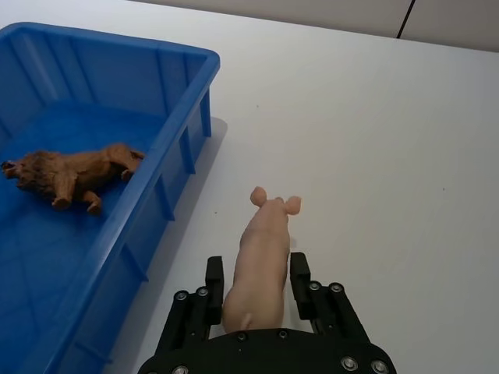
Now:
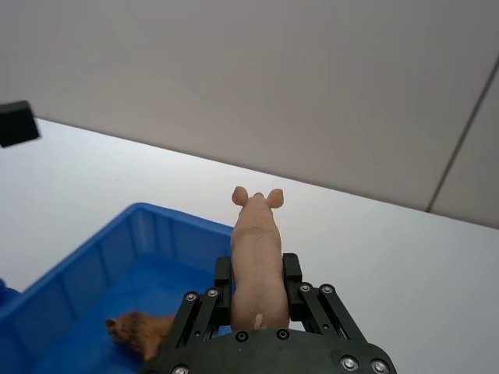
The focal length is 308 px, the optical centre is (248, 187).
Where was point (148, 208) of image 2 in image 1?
[34, 27]
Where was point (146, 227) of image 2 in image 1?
[43, 59]
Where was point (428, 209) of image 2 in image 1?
[398, 36]
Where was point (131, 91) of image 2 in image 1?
out of view
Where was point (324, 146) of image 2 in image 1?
out of view
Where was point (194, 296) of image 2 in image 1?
on the gripper
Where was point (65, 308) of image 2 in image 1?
out of view
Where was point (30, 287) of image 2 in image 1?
out of view
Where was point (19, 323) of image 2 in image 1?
out of view
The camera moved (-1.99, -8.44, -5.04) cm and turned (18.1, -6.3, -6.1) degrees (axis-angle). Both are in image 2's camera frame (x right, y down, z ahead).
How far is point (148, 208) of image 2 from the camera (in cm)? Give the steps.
Same point in image 1: (34, 27)
Lens distortion: small
With the camera's turn undone = (34, 27) rotated by (-18.1, 6.3, 6.1) degrees = (110, 126)
Shift in y = 126 - 208 = -82 px
Pixels from centre = 126 - 187 = -61 px
Depth = (focal length × move down - pixels from centre × move ahead) / shift = (308 × (-8.44) - (-61) × (-5.04)) / (-82) = (-2599.52 - 307.44) / (-82) = -2906.96 / (-82) = 35.5 cm
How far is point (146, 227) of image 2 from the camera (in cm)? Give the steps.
Same point in image 1: (43, 59)
Lens distortion: small
With the camera's turn undone = (43, 59) rotated by (-18.1, 6.3, 6.1) degrees = (110, 151)
Shift in y = 151 - 227 = -76 px
Pixels from centre = 151 - 187 = -36 px
Depth = (focal length × move down - pixels from centre × move ahead) / shift = (308 × (-8.44) - (-36) × (-5.04)) / (-76) = (-2599.52 - 181.44) / (-76) = -2780.96 / (-76) = 36.6 cm
